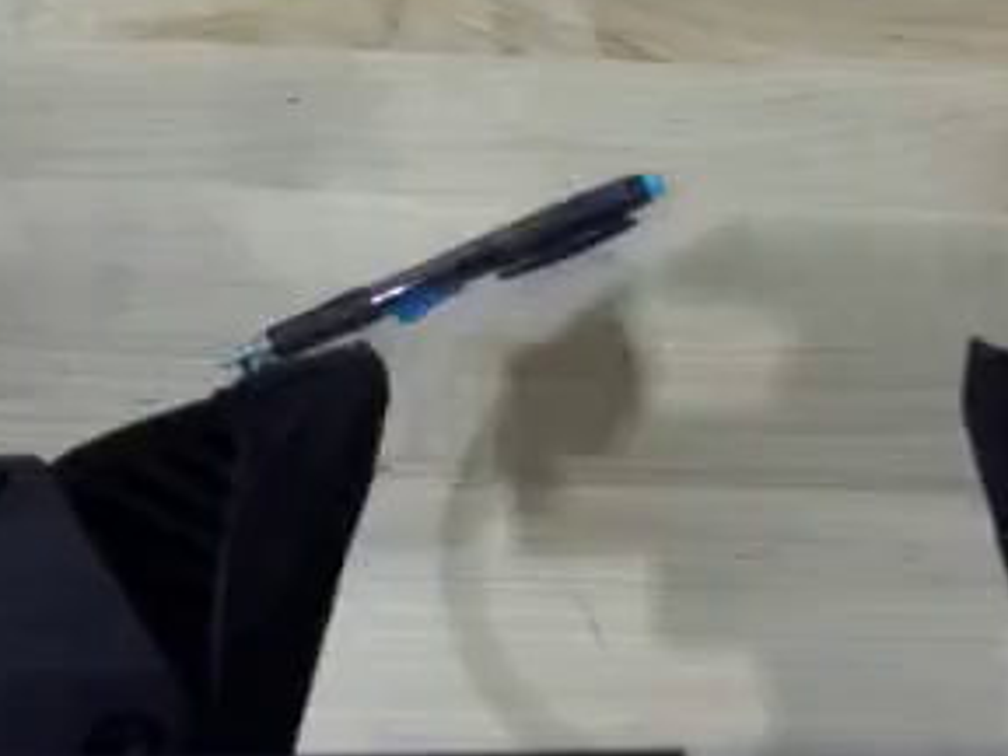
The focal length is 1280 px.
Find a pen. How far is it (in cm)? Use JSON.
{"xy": [593, 215], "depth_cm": 40.4}
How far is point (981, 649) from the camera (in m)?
0.41
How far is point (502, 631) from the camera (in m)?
0.40
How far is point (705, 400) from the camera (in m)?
0.41
